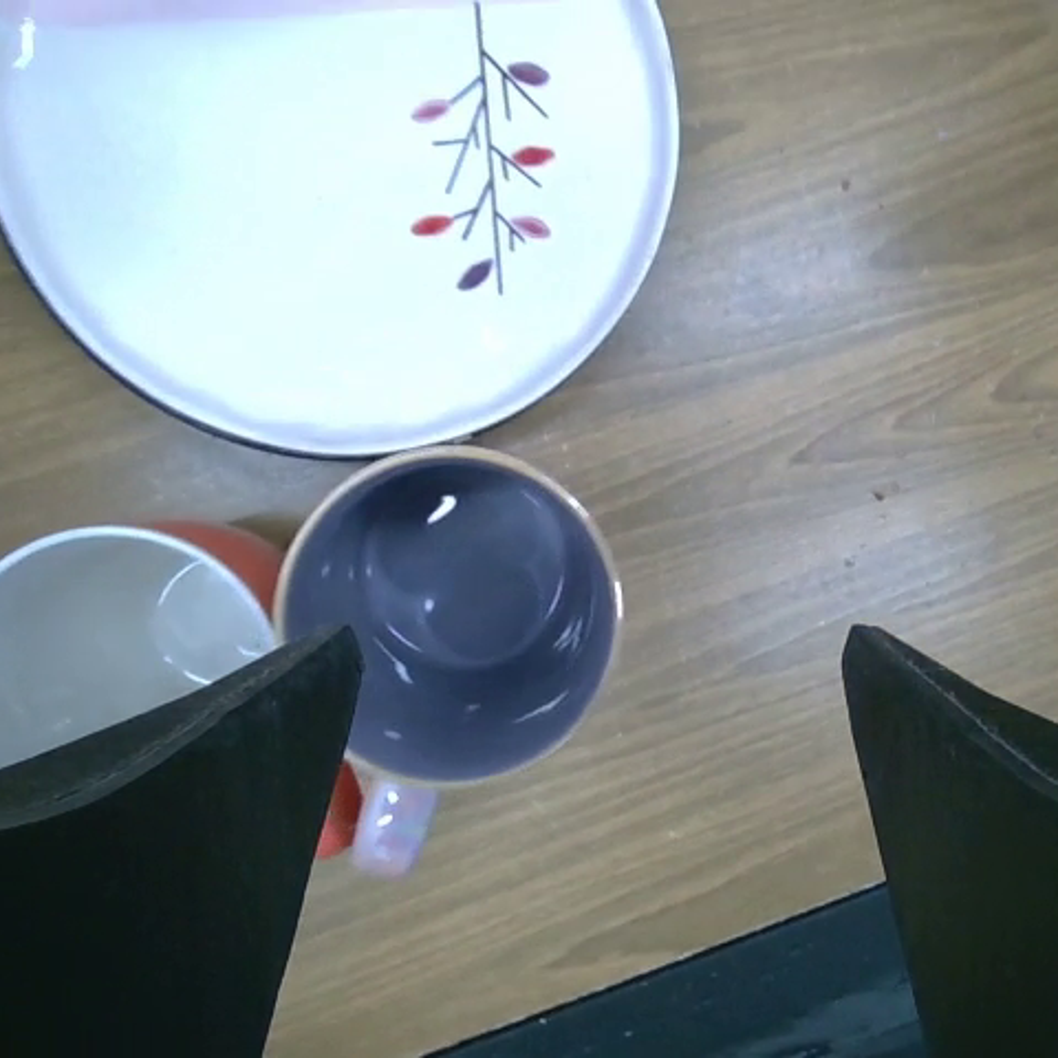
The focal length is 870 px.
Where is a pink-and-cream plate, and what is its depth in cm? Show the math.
Pixel: (322, 201)
Opposite edges: (1, 228), (664, 228)
Span in pixels = 664 - 1 = 663 px
Physical span ≈ 19.8 cm
Depth = focal length · physical span / span in pixels = 870 · 19.8 / 663 = 26.0 cm
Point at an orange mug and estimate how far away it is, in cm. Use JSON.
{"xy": [91, 651], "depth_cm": 26.1}
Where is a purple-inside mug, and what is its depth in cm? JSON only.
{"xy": [448, 620], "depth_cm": 32.1}
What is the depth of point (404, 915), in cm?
33.4
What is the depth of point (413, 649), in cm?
31.7
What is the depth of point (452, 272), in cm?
27.5
